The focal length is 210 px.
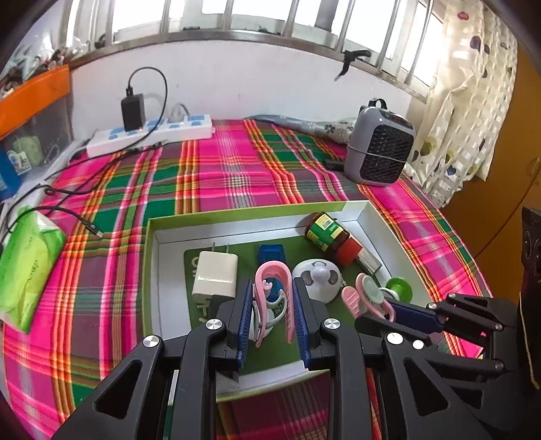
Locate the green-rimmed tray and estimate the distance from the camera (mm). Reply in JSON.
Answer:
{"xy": [237, 214], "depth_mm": 186}

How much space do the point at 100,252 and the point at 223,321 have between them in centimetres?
17.7

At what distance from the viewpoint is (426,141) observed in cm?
44.2

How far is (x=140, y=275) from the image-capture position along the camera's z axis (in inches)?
6.29

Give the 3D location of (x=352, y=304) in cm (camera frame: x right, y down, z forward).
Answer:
(5.9, 5.3, 13.4)

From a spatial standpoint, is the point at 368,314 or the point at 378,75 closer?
the point at 368,314

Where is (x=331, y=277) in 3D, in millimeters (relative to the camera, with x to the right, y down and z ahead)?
(53, 40, 170)

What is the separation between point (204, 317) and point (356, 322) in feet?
0.371

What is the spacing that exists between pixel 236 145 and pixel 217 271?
26.1 centimetres

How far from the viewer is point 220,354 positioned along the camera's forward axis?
6.7 cm

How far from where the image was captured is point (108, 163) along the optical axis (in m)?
0.262

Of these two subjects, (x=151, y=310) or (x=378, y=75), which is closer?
(x=151, y=310)

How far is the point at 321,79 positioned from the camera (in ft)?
1.335

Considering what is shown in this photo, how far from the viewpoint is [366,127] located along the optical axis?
0.251 metres

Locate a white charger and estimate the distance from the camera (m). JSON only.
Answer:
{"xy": [216, 274], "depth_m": 0.155}

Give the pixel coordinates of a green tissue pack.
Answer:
[27,267]

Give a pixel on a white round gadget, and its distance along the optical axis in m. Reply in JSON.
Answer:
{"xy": [316, 279], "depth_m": 0.167}

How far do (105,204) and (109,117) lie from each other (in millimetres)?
327

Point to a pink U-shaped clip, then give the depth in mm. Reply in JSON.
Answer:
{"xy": [272, 267], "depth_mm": 121}

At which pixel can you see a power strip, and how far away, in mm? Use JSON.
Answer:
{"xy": [155, 135], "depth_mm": 303}

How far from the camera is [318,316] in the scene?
0.277ft

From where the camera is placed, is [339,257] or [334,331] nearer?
[334,331]

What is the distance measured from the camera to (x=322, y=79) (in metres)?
0.407
